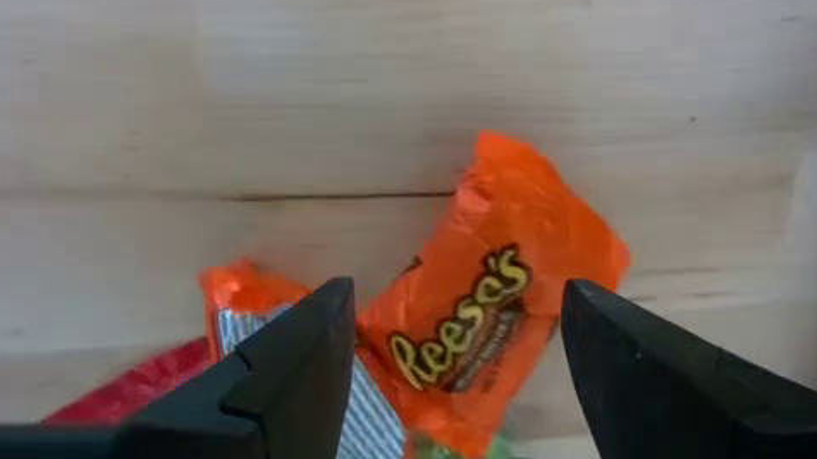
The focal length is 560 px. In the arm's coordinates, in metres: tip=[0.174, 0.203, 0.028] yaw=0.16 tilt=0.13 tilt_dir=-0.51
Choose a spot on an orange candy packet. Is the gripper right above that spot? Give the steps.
Orange candy packet: at (460, 324)
Going straight down, the gripper lands at: (463, 279)
Gap right in the image ≈ -0.001 m
Gap up in the image ≈ -0.011 m
Image right, in the arm's axes = (cos(yaw), sin(yaw)) = (cos(0.16), sin(0.16)) = (0.987, 0.159)
Image up, in the arm's axes = (-sin(yaw), cos(yaw)) = (-0.159, 0.987)
Move = gap right · image right + gap up · image up = -0.001 · (0.987, 0.159) + (-0.011) · (-0.159, 0.987) = (0.001, -0.011) m
New position = tip + move = (0.174, 0.203) + (0.001, -0.011) = (0.175, 0.192) m
Length of the move = √(0.001² + (-0.011)²) = 0.011 m
Lined up (within 0.02 m)? 0.011 < 0.02, so yes
